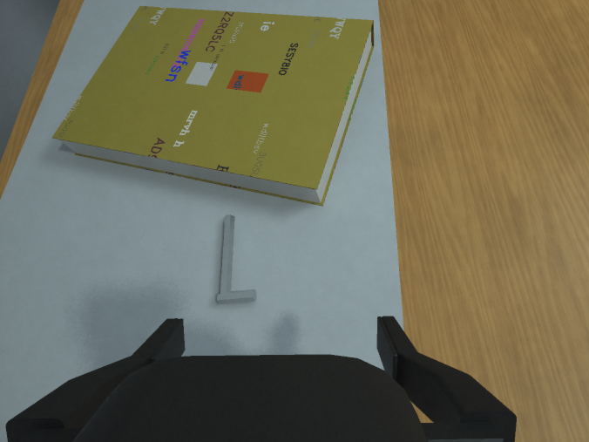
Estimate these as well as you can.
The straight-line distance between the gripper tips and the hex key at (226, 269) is 13.1 cm.
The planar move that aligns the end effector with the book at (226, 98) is 5.5 cm left and 10.7 cm up.
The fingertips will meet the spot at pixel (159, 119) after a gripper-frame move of 11.1 cm left, 9.2 cm up and 18.6 cm forward.
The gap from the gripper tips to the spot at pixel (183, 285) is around 15.4 cm.
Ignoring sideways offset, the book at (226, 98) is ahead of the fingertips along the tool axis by 18.4 cm.
